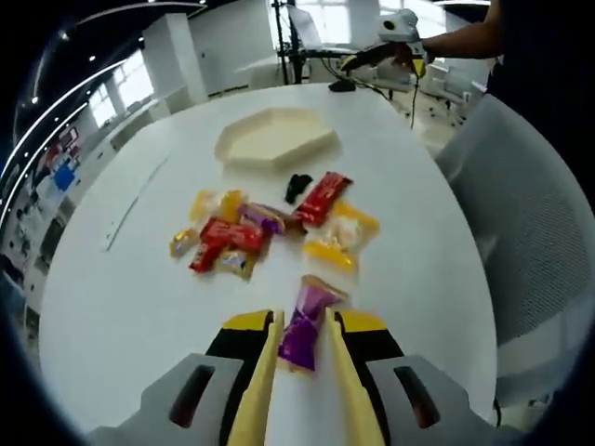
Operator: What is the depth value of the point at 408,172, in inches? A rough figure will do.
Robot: 10 inches
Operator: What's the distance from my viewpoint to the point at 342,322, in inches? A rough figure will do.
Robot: 3 inches
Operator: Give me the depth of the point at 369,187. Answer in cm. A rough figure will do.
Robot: 24 centimeters
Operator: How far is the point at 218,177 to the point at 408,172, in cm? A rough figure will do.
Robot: 29 centimeters
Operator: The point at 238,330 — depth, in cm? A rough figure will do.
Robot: 8 centimeters
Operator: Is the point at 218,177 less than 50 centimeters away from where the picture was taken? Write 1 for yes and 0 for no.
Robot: 1
